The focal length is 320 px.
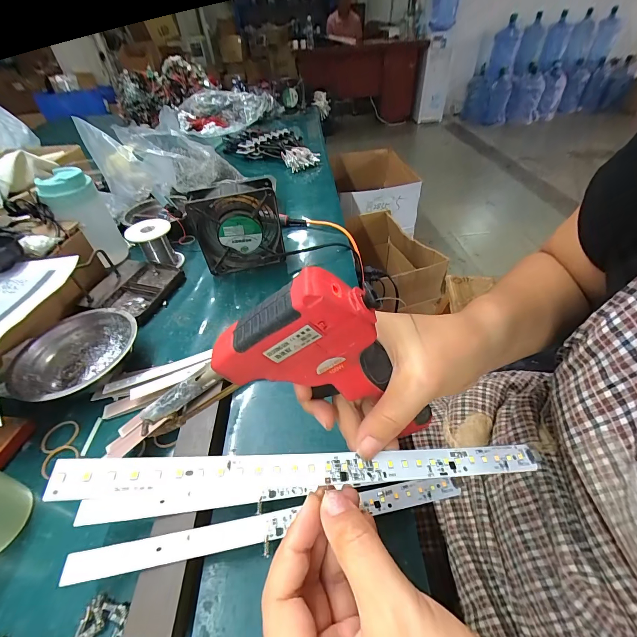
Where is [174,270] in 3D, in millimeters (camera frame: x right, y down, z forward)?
(-227, -76, 500)

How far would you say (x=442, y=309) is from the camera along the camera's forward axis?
82.3 cm

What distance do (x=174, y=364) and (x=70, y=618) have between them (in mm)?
211

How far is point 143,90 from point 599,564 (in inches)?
71.71

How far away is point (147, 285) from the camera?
18.84 inches

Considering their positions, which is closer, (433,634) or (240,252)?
(433,634)

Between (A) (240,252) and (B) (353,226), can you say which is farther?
(B) (353,226)

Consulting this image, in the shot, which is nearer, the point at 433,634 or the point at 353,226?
the point at 433,634

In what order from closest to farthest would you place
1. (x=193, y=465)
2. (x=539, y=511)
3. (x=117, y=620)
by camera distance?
(x=193, y=465) → (x=117, y=620) → (x=539, y=511)

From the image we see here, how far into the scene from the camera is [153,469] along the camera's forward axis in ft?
0.52

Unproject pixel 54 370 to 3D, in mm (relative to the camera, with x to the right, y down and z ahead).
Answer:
(-313, 62, 375)

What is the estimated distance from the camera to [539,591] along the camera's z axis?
0.24 meters

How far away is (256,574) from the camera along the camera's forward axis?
0.745 ft

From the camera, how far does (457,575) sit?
284mm

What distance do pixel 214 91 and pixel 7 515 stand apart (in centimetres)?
142.7

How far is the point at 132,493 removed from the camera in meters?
0.15

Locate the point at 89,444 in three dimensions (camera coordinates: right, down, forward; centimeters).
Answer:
(-22.5, 12.4, 31.1)

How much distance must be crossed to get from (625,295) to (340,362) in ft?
0.61

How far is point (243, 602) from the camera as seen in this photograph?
21.6 cm

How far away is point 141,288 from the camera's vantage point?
46.6cm

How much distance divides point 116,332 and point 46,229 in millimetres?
194

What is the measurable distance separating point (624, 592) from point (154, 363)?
0.45m

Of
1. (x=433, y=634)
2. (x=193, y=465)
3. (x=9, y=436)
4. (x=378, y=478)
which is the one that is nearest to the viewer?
(x=433, y=634)
